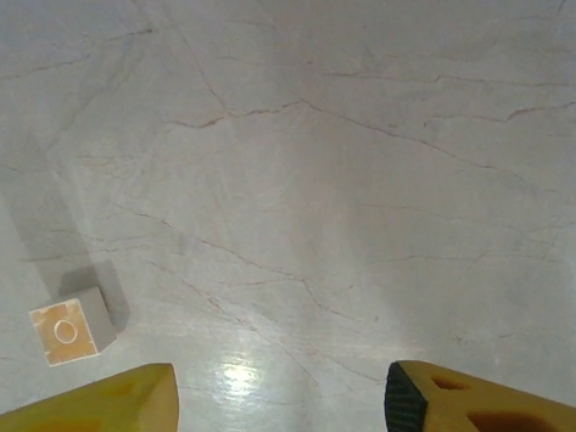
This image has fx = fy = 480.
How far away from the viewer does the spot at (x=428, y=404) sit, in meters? 0.072 m
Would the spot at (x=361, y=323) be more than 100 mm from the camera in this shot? Yep
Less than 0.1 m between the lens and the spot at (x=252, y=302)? Nope
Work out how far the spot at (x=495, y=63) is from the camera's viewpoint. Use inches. 8.1 in
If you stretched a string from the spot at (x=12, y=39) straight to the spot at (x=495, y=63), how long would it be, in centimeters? 23.7 cm
